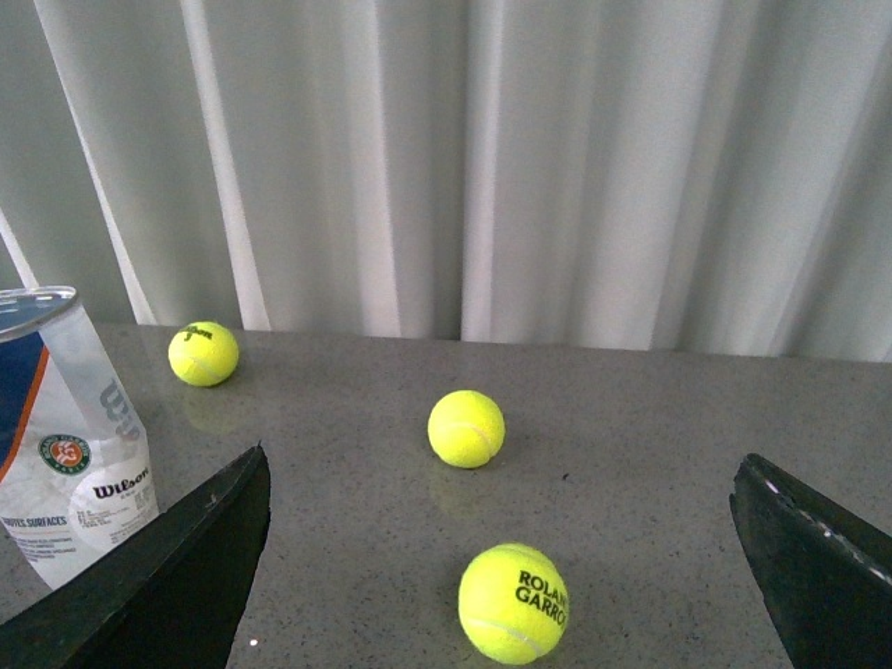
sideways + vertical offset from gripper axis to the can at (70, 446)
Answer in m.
0.210 m to the left; 0.126 m down

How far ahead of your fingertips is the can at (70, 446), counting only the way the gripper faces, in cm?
about 15.0 cm

